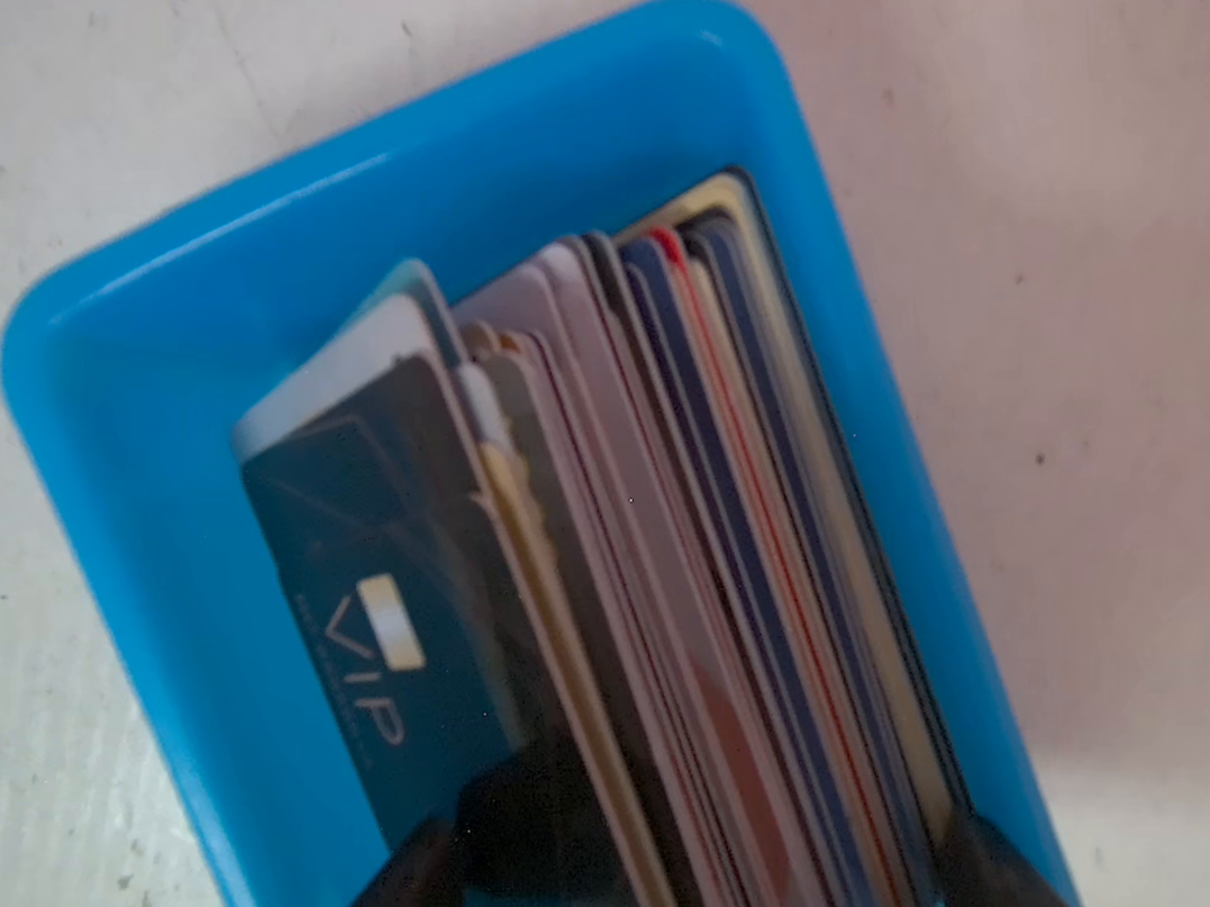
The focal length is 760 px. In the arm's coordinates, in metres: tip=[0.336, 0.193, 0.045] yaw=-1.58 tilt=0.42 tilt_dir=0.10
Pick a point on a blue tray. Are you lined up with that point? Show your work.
Blue tray: at (147, 341)
Where the gripper would land: (694, 730)
Offset right in the image: about -0.070 m
Offset up in the image: about 0.060 m
Image right, in the arm's axes = (cos(yaw), sin(yaw)) = (cos(-1.58), sin(-1.58)) = (-0.009, -1.000)
Image up, in the arm's axes = (-sin(yaw), cos(yaw)) = (1.000, -0.009)
Move = offset right * image right + offset up * image up = -0.070 * (-0.009, -1.000) + 0.060 * (1.000, -0.009) = (0.061, 0.069) m
Target = tip + move = (0.336, 0.193) + (0.061, 0.069) = (0.397, 0.262) m
Distance to move = sqrt(0.061^2 + 0.069^2) = 0.092 m
Lined up (within 0.02 m)? 0.092 >= 0.02, so no
